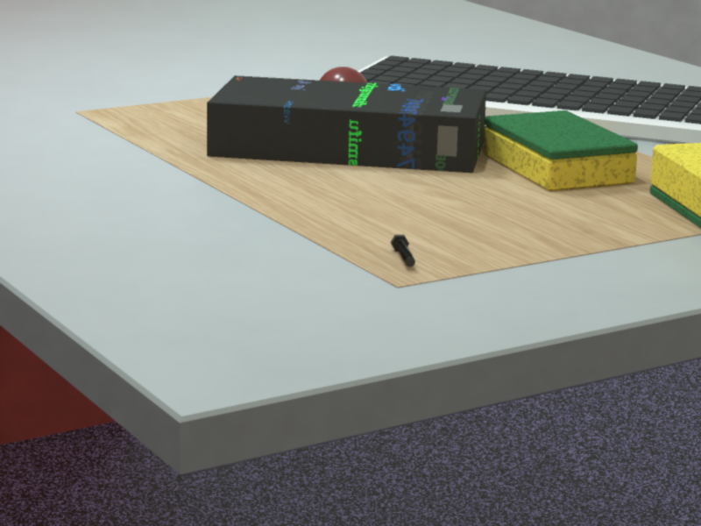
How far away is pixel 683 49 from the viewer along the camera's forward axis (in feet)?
12.08

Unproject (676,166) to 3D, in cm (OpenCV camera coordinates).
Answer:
(20.4, -6.1, 113.9)

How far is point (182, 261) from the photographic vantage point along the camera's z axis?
40.53 inches

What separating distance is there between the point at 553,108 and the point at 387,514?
121.6cm

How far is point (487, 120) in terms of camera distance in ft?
4.11

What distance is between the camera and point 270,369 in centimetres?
87.6

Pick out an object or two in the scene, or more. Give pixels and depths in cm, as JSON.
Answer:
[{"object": "sponge", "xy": [560, 150], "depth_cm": 117.5}]

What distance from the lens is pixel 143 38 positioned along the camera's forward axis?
163.4cm

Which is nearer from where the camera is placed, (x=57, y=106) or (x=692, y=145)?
(x=692, y=145)

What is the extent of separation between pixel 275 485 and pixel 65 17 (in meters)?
1.00

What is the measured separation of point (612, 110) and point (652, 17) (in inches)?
95.36

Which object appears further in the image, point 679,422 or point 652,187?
point 679,422

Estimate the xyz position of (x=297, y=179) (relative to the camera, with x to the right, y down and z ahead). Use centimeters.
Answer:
(-3.5, -5.5, 119.7)

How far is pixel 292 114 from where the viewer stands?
1227 mm

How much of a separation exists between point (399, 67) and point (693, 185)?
39.7cm

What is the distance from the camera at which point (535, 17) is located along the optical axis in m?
3.76

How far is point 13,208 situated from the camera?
1122 millimetres

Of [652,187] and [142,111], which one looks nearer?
[652,187]
